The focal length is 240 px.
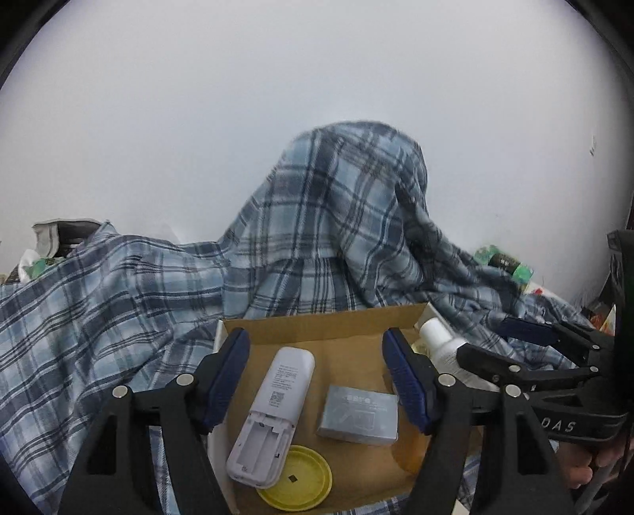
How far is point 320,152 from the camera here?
0.200m

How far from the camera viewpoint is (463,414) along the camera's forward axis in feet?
0.174

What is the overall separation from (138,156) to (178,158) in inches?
2.94

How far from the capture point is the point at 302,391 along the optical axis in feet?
0.628

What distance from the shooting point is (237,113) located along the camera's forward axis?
0.284 m

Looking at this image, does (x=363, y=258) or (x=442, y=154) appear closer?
(x=363, y=258)

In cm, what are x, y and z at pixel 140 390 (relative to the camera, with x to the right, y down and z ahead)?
(-15.8, 11.0, 15.5)

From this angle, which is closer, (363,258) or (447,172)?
(363,258)

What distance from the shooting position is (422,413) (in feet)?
0.206

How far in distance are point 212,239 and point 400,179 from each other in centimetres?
30.2

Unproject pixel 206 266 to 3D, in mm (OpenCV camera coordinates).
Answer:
(-131, 0, 269)

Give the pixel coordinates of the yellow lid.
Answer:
(295, 481)

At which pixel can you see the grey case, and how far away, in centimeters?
[359,414], 17.3 centimeters

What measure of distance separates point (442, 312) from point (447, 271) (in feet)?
0.185

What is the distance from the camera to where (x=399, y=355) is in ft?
0.311

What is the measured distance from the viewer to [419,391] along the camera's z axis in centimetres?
7.1

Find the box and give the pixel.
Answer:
(317, 325)

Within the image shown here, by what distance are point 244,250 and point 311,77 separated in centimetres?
27.3

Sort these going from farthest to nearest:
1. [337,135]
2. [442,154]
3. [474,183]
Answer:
[474,183]
[442,154]
[337,135]

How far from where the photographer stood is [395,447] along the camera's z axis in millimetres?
160

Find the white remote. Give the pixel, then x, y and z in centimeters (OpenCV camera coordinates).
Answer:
(274, 408), at (-3.4, 11.3, 16.9)
